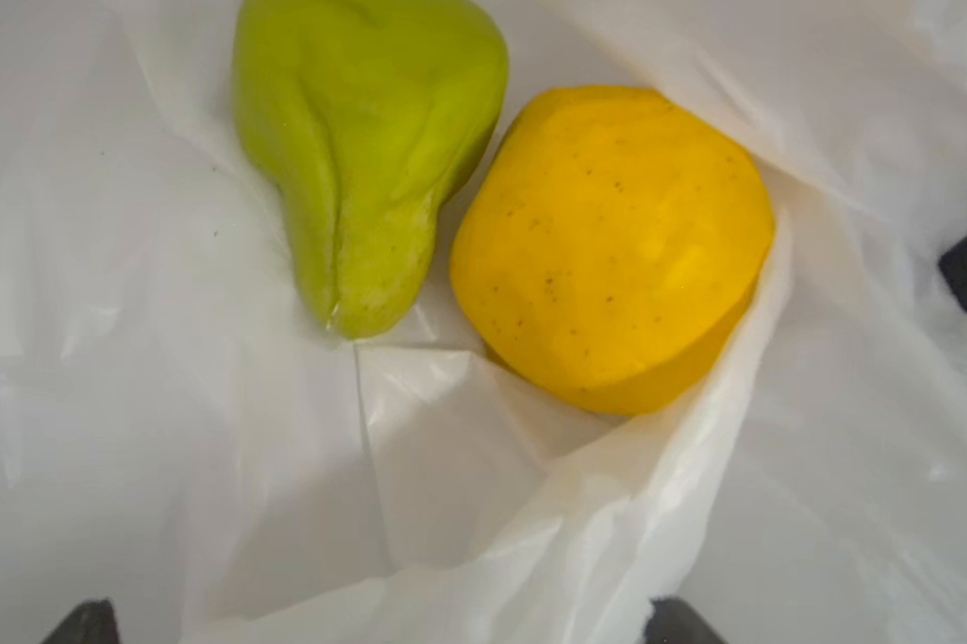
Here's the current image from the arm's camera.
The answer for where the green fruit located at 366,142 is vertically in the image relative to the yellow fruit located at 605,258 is up.
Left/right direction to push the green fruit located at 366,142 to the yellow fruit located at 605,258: right.
